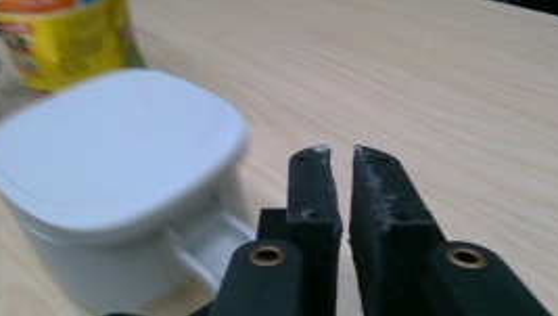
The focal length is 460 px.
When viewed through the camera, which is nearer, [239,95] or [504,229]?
[504,229]

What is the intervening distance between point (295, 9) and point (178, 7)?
0.15 m

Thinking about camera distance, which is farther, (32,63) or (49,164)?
(32,63)

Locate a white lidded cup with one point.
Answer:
(113,170)

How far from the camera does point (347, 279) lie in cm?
23.7

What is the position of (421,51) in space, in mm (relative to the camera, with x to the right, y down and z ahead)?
(136, -102, 428)

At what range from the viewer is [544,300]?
0.22 m

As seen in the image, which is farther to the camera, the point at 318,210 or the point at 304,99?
the point at 304,99

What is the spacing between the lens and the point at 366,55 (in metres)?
0.43

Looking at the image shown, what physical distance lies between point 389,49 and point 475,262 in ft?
1.30

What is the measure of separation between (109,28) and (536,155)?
0.997 feet

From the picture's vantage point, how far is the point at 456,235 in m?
0.25

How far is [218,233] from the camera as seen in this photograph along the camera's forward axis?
0.15 meters

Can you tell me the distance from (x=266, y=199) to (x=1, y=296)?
0.15m

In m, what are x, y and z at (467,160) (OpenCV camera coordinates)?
(0.126, 0.001, 0.301)

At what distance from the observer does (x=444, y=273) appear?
2.53 inches

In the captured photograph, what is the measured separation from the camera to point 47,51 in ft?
1.00

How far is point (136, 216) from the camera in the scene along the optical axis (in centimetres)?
14.4
